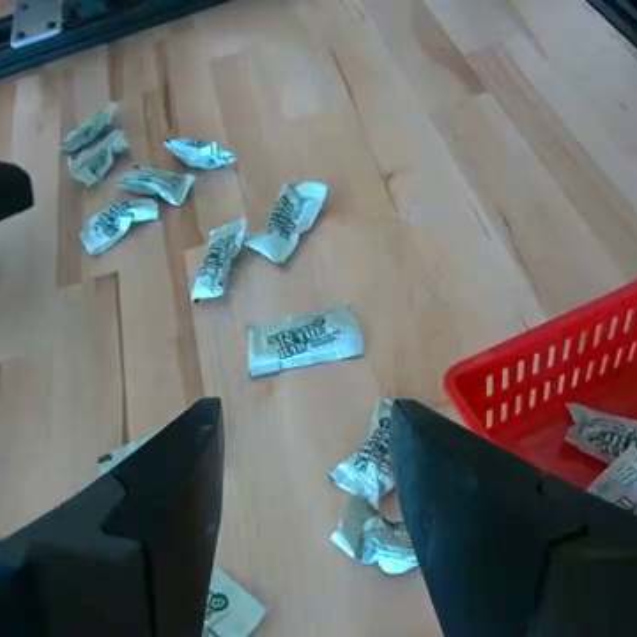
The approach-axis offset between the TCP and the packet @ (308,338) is 18.4 cm.
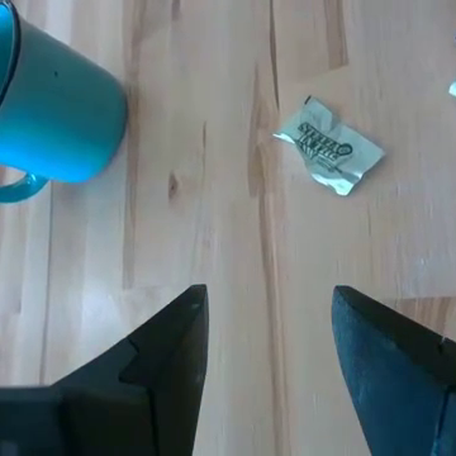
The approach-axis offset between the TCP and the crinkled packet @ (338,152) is 11.9 cm.
